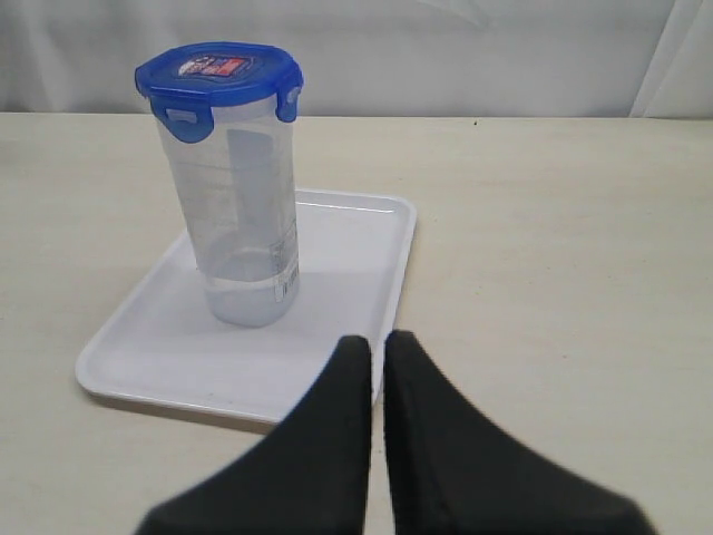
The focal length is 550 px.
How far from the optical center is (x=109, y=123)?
0.690 m

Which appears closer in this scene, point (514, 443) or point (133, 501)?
point (514, 443)

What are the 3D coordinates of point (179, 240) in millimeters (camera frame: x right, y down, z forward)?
(-148, -5, 463)

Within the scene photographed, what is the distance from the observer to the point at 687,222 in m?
0.503

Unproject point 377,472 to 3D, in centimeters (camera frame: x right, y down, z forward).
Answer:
(1.2, 12.6, 30.7)

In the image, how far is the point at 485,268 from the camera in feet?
1.468

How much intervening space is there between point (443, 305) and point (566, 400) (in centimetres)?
10.7

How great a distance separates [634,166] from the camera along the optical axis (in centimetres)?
59.3

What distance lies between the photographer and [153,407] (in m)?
0.337

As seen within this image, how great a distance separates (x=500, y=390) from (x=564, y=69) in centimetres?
47.1

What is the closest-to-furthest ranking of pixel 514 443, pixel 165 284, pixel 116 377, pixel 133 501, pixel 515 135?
pixel 514 443 < pixel 133 501 < pixel 116 377 < pixel 165 284 < pixel 515 135

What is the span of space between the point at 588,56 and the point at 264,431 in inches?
22.64

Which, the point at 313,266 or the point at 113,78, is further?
the point at 113,78

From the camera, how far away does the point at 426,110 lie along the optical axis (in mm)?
708

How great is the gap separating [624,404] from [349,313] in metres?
0.187

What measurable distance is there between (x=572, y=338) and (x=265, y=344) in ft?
0.696

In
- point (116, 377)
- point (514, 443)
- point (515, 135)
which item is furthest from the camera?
point (515, 135)

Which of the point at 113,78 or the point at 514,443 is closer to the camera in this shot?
the point at 514,443

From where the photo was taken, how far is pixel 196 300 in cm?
41.4

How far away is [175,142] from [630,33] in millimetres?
567

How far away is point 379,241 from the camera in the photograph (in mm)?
478

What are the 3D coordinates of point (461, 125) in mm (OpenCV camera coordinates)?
(132, -150, 685)

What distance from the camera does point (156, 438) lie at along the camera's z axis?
1.047 feet
